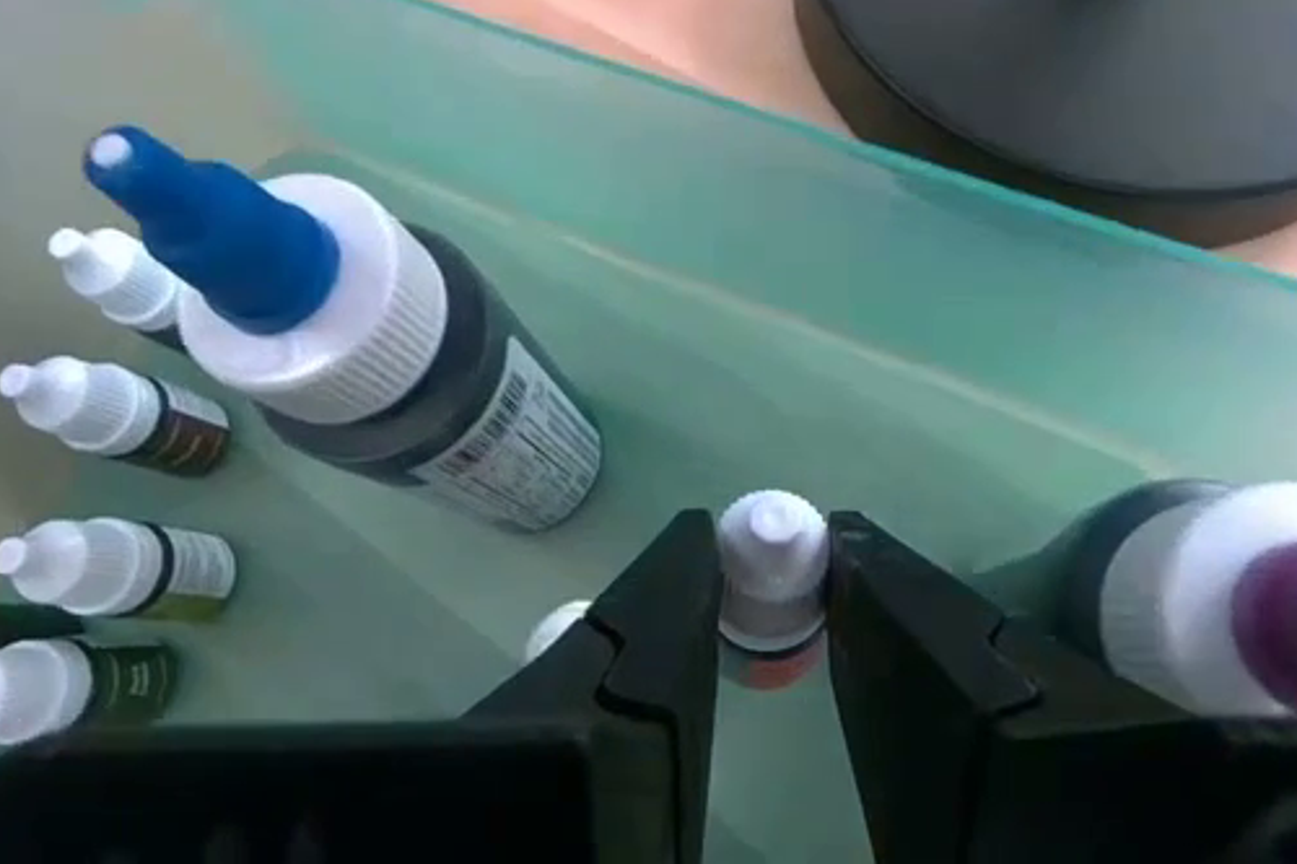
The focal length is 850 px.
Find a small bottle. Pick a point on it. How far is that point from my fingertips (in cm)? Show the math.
Where the fingertips would meet: at (779, 545), depth ≈ 10.9 cm
Small bottle: at (120, 413), depth ≈ 16.2 cm
Forward = object depth - fingertip depth = 16.2 - 10.9 = 5.3 cm
Right of the fingertips ≈ -12.2 cm
Down from the fingertips ≈ -1.6 cm
Distance = √(forward² + right² + down²) = √(5.3² + (-12.2)² + (-1.6)²) = 13.4 cm
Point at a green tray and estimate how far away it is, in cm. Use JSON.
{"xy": [852, 330], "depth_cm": 18.5}
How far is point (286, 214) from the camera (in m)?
0.085
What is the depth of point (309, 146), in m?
0.213
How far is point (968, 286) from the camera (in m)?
0.185
